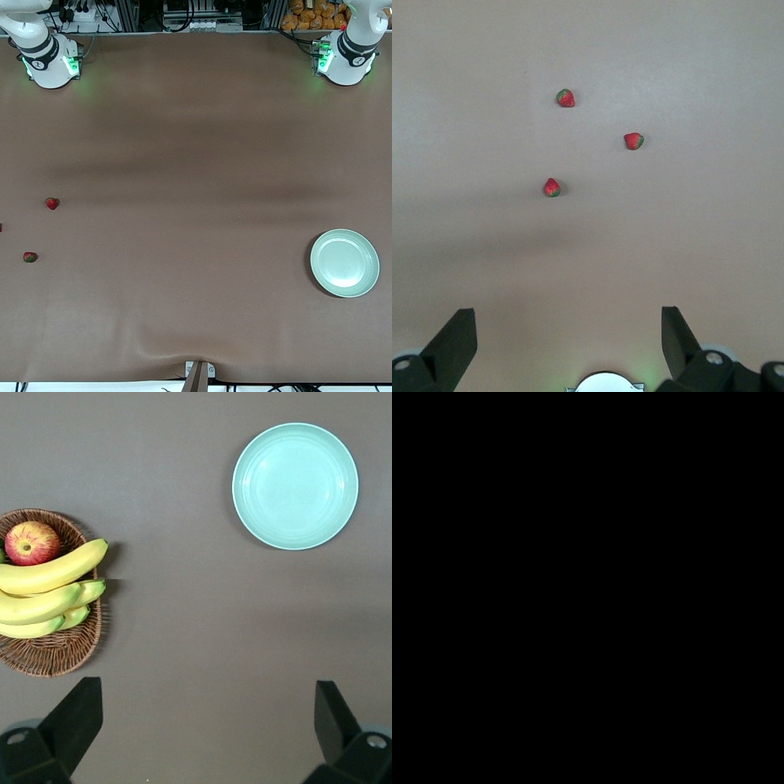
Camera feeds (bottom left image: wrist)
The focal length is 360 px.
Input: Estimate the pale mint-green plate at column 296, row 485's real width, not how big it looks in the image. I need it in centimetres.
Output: 20.0 centimetres
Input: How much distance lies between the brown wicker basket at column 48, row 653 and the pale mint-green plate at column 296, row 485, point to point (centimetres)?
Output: 50.4 centimetres
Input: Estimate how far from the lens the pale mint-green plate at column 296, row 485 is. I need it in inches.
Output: 23.3 inches
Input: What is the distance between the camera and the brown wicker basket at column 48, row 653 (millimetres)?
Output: 615 millimetres
